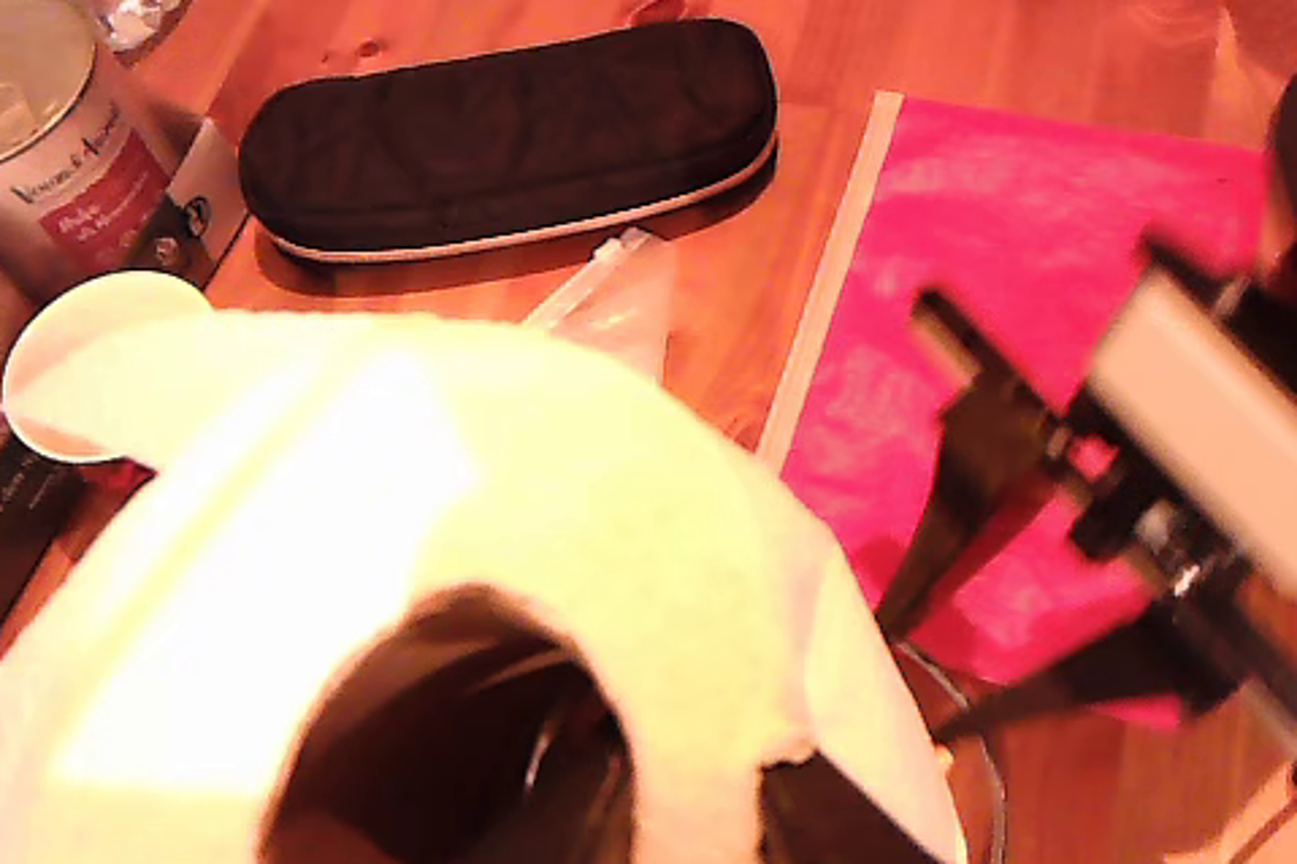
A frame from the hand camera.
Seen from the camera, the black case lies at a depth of 20.7 in.
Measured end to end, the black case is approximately 9.2 in.
